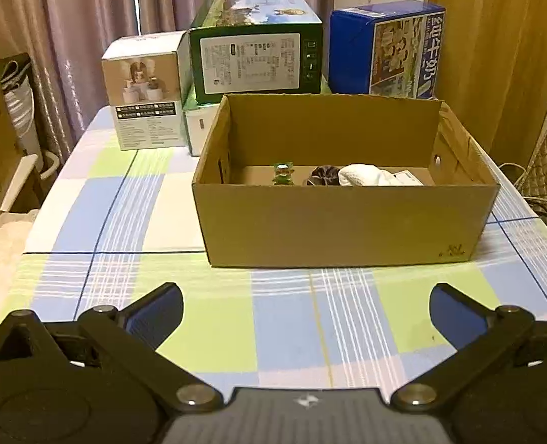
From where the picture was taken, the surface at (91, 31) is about 1.365 meters away.
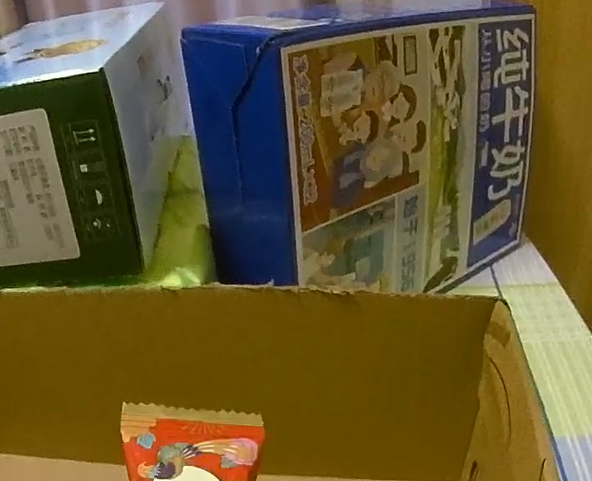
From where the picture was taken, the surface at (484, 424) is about 0.276 meters away.
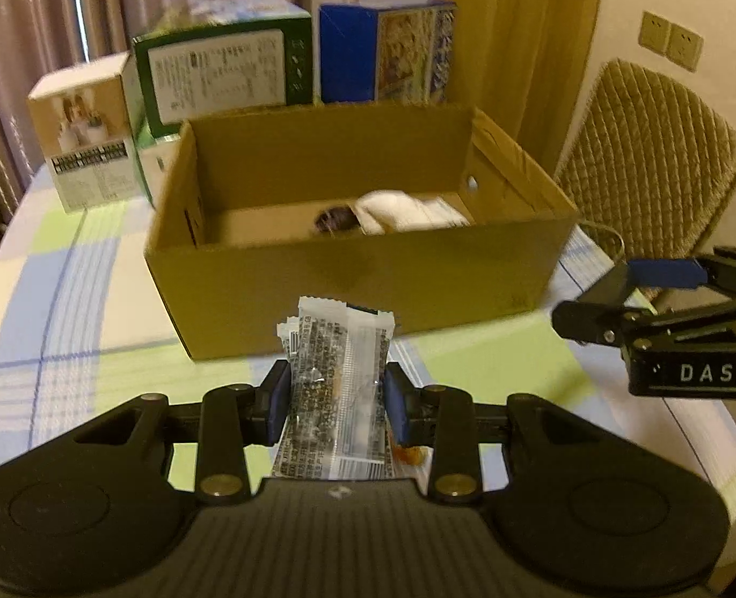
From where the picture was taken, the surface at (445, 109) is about 0.420 meters away.
